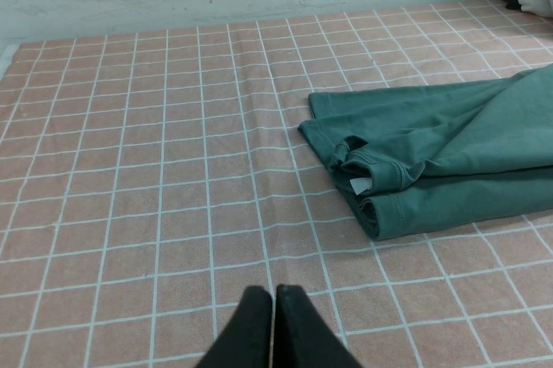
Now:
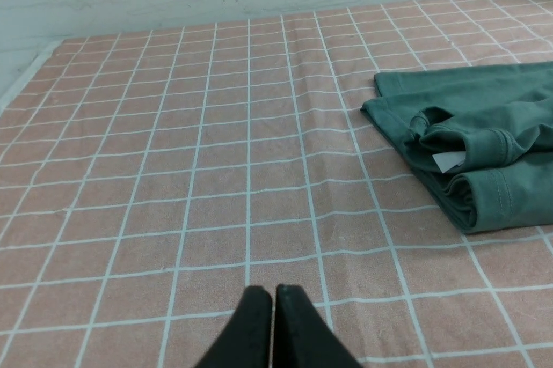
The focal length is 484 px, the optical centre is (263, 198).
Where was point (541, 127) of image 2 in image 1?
[426, 162]
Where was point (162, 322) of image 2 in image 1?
[149, 319]
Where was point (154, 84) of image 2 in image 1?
[116, 97]
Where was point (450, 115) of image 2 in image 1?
[365, 142]
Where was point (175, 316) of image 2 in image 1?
[159, 313]
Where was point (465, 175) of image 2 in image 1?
[371, 199]
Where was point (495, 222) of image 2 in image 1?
[393, 234]
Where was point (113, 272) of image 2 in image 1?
[103, 279]
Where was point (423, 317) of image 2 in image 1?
[340, 306]
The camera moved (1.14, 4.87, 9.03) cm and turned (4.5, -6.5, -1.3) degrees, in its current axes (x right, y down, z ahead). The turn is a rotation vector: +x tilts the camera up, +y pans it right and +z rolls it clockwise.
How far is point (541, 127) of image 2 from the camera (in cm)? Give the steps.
Same point in image 1: (426, 162)
Lens distortion: small
Corrected for the turn = (426, 162) rotated by (-4.5, 6.5, 1.3) degrees = (490, 204)
Disparity in y = 204 - 127 = 77 px
Pixels from centre = 204 - 198 = 6 px
Depth = (focal length * move down - pixels from centre * move ahead) / disparity = (484 * 4.87 - 6 * 9.03) / 77 = (2357.08 - 54.18) / 77 = 2302.9 / 77 = 29.9 cm
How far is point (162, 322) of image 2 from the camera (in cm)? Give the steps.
Same point in image 1: (149, 319)
Lens distortion: small
Corrected for the turn = (149, 319) rotated by (-4.5, 6.5, 1.3) degrees = (201, 355)
Disparity in x = 201 - 162 = 39 px
Pixels from centre = 201 - 263 = -62 px
Depth = (focal length * move right - pixels from centre * move ahead) / disparity = (484 * 1.14 - (-62) * 9.03) / 39 = (551.76 - (-559.86)) / 39 = 1111.62 / 39 = 28.5 cm
